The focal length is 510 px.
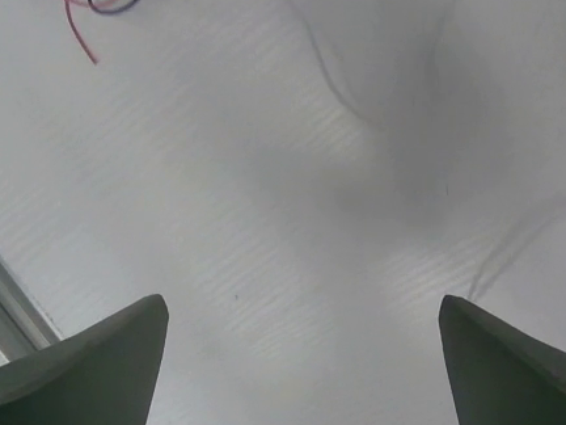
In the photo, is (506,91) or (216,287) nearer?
(506,91)

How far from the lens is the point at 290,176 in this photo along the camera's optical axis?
257 mm

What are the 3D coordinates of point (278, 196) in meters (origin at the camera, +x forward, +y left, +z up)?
(0.259, 0.002, 0.008)

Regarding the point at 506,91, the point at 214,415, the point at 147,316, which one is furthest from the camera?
the point at 214,415

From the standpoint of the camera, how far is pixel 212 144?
0.858ft

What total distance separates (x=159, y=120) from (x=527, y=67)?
176mm

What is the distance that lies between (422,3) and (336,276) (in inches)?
5.26

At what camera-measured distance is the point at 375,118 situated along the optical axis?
0.25 m

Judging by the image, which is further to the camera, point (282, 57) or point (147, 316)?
point (282, 57)

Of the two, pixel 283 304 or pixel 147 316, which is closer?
pixel 147 316

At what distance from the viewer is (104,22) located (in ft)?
0.86

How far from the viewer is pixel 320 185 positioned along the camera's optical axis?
25.5 cm

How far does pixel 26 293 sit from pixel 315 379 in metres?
0.17

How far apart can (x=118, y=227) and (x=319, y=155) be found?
0.11 metres

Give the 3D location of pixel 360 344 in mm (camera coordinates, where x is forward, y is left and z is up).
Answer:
(263, -41, -70)

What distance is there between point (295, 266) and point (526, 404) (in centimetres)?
17.9

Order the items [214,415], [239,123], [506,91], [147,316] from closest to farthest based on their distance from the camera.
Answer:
[147,316]
[506,91]
[239,123]
[214,415]

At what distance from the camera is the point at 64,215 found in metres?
0.28

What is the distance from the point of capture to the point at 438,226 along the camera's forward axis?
248mm

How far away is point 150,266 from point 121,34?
117mm

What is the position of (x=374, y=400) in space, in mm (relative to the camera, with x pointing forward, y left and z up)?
(267, -49, -102)

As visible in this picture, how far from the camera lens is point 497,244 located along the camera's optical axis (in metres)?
0.24

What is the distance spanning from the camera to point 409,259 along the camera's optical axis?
25.3cm
